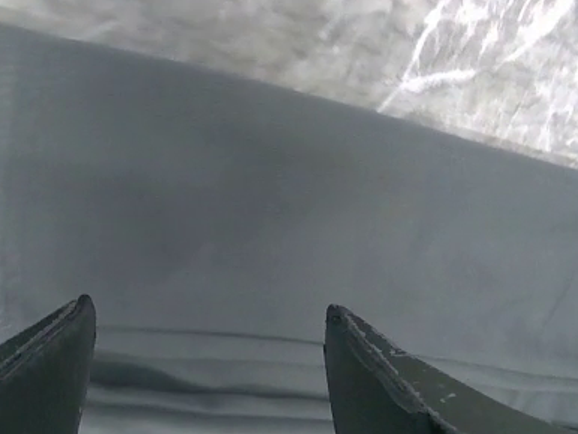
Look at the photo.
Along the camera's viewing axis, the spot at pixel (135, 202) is 19.0 cm out.
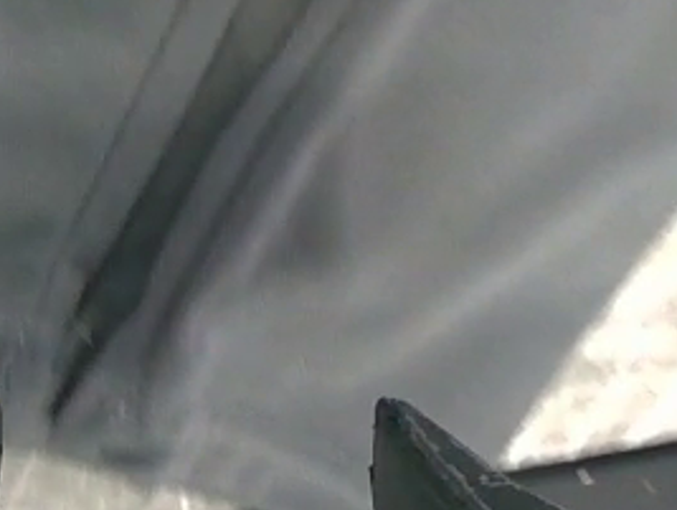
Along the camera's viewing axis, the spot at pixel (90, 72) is 16.5 cm out.
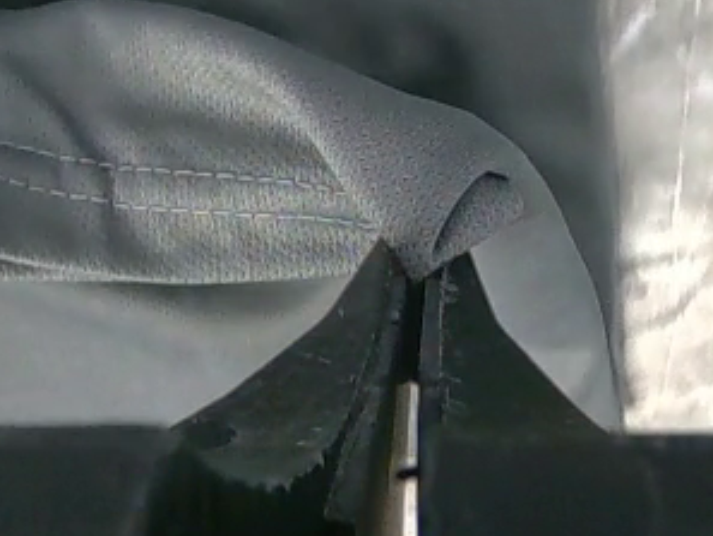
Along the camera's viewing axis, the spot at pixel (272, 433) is 7.9 cm out.
